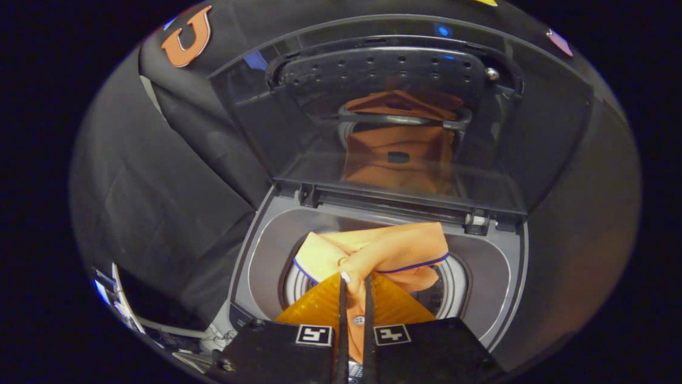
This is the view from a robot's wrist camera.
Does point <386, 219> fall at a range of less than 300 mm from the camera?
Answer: Yes.
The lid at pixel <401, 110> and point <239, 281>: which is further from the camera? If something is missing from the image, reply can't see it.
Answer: Point <239, 281>.
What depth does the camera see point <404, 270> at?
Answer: 142 mm.
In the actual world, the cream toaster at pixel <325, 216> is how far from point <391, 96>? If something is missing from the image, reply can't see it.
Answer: can't see it
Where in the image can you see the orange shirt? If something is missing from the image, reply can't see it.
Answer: <383, 254>
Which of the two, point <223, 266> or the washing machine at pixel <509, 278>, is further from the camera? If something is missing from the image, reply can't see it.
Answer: Point <223, 266>.
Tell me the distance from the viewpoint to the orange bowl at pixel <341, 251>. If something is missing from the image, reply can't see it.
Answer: can't see it
